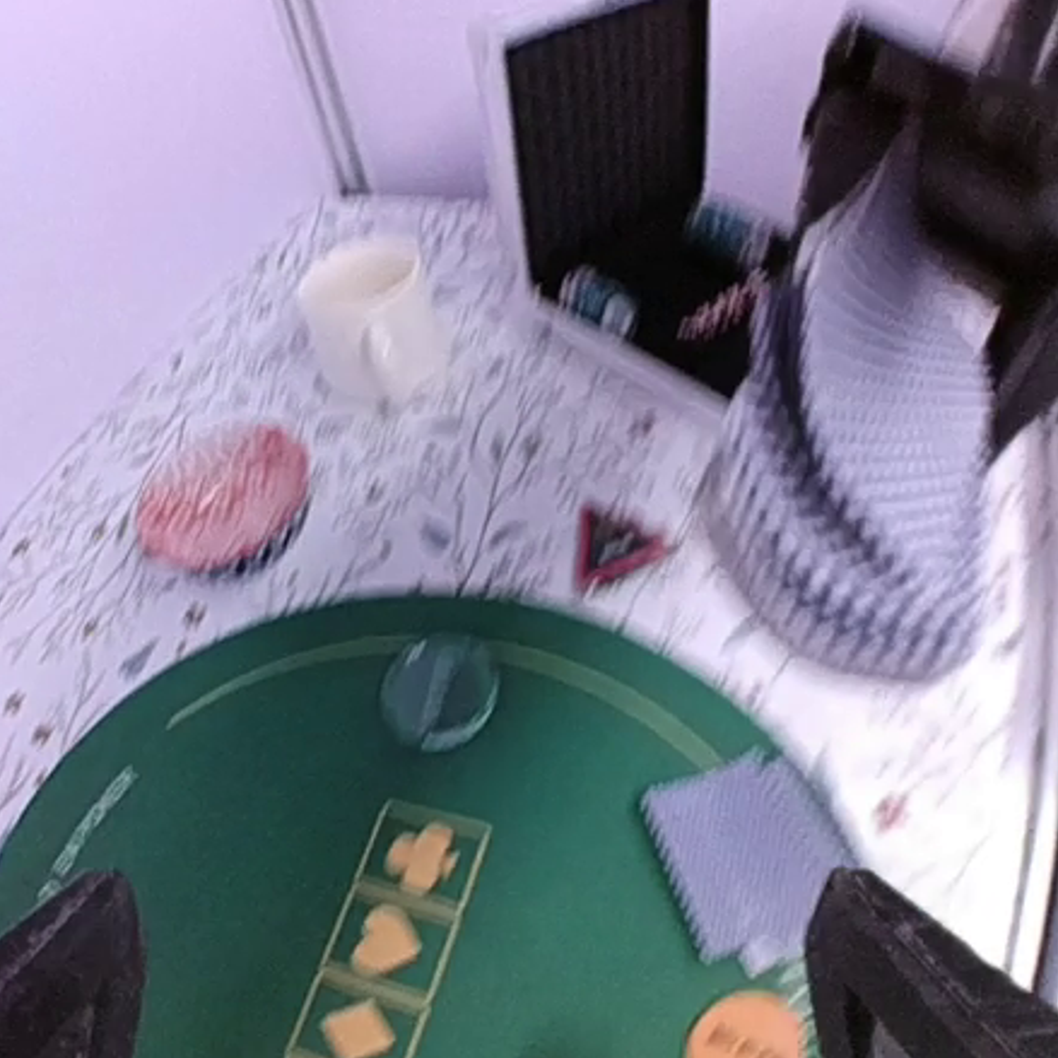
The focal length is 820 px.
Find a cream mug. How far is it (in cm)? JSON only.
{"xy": [379, 341], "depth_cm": 53.1}
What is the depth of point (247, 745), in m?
0.42
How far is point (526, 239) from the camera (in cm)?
55.7
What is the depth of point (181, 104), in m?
0.65
